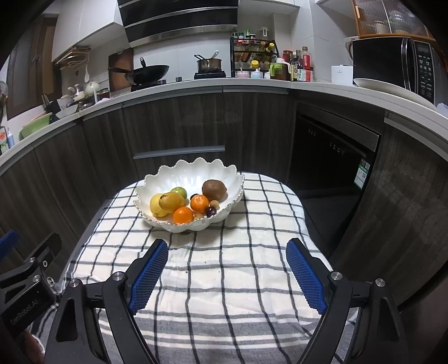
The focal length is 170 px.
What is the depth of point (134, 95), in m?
0.74
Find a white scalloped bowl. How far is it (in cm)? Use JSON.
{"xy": [190, 176], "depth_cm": 53.8}
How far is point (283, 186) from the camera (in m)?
0.53
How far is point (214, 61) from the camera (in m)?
0.87
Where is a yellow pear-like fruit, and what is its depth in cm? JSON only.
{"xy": [154, 207], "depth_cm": 38.7}
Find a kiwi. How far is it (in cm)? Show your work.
Pixel: (213, 188)
Endpoints: (202, 189), (226, 190)
Apparent size = sqrt((226 - 202)**2 + (190 - 189)**2) = 24 px
True size ~ 6.4 cm
Distance = focal length * true size / apparent size = 170 * 6.4 / 24 = 45.3 cm
